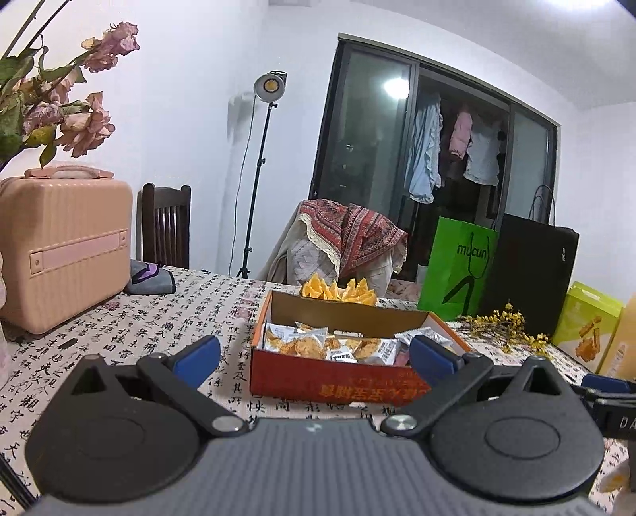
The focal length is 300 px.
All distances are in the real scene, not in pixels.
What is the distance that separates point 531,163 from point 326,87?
2.028m

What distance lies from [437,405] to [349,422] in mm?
24

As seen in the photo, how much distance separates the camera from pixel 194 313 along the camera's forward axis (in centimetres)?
53.6

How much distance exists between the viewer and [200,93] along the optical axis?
43.01 inches

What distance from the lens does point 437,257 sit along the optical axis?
0.752m

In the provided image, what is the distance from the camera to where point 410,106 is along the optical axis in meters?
1.999

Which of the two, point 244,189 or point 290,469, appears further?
point 244,189

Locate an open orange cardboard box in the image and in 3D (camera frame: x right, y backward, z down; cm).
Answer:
[330,379], at (1.8, -33.9, 13.8)

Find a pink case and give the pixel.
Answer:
(60, 246)

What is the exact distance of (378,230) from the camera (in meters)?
1.321

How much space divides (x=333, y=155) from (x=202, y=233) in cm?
110.3

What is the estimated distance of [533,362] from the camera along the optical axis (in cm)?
8.0

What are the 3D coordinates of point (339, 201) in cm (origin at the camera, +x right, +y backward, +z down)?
(17.9, -218.2, -47.2)

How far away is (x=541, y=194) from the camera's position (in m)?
2.240

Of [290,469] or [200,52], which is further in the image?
[200,52]

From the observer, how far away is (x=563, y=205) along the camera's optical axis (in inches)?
84.78

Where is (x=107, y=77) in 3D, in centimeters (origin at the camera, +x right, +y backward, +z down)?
(-50.7, -48.2, -45.8)

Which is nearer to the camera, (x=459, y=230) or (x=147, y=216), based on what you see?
(x=459, y=230)

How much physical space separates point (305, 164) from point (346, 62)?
928mm
